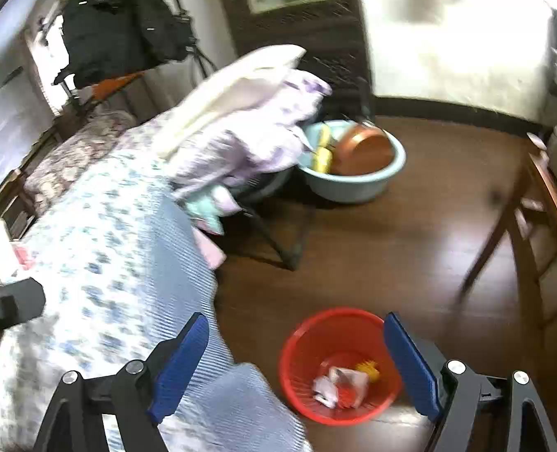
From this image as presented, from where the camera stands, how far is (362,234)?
0.749m

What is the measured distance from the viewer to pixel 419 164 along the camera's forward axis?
90.4 cm

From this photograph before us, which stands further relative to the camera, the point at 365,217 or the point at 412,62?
the point at 412,62

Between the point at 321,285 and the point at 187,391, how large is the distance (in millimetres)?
502

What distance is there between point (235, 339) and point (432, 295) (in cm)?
54.3

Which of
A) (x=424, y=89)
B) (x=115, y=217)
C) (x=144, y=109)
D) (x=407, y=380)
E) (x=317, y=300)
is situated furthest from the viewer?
(x=144, y=109)

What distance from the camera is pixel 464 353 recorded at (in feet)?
1.411

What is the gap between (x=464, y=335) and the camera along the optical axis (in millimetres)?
457

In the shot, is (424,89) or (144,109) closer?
(424,89)

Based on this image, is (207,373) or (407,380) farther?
(207,373)

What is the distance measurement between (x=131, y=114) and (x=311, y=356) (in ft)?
6.339

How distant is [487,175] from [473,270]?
56.3 centimetres

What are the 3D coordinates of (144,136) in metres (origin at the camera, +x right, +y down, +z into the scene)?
(-0.727, -0.496, 1.175)

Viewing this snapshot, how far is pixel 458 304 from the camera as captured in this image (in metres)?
0.516

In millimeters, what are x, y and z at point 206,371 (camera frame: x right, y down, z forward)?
(-111, 212, 319)

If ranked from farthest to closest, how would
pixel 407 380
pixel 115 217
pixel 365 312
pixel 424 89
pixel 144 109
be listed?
pixel 144 109, pixel 424 89, pixel 365 312, pixel 115 217, pixel 407 380

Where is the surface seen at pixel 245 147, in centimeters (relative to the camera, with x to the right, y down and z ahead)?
(-5.9, -13.9, 43.3)

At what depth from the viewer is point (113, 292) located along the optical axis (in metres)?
0.237

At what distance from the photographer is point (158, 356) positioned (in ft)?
0.243

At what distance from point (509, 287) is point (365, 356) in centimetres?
48.3

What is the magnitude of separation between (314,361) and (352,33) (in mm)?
1138

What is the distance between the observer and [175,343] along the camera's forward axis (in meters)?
0.083

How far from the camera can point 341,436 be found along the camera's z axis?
0.399 m
